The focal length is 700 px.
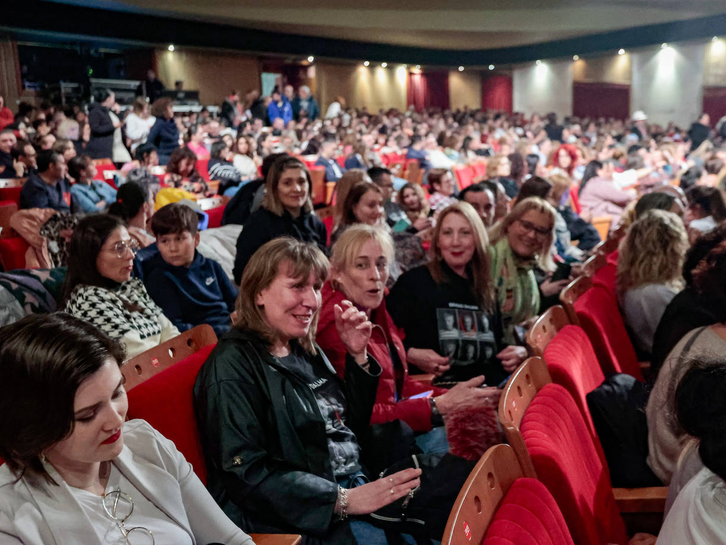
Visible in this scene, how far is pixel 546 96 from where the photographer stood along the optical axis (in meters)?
22.2

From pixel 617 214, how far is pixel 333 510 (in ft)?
18.8

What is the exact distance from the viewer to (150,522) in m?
1.27

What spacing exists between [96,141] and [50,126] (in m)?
0.81

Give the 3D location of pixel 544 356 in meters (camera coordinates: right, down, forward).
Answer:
(0.56, 0.26, 2.12)

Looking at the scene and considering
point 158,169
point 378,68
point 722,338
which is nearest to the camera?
point 722,338

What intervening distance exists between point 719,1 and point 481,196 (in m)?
13.4

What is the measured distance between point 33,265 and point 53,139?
4159 mm

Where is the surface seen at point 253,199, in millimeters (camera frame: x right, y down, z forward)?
(-685, -454, 4340)

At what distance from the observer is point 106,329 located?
7.65 ft

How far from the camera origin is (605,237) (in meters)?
6.53

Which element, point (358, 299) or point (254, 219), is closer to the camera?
point (358, 299)

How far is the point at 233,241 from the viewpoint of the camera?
3955 mm

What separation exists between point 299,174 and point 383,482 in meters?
2.23

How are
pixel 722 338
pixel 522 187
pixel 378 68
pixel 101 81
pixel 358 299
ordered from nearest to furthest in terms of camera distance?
pixel 722 338 < pixel 358 299 < pixel 522 187 < pixel 101 81 < pixel 378 68

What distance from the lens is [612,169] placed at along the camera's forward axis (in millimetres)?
7180

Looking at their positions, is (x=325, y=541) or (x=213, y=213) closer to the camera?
(x=325, y=541)

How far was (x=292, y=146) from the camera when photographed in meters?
11.0

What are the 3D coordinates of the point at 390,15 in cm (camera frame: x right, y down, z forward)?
(68, -621, 1681)

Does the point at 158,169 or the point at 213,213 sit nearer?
the point at 213,213

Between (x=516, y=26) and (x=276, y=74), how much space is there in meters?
6.48

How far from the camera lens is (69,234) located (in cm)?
340

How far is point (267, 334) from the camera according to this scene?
69.0 inches
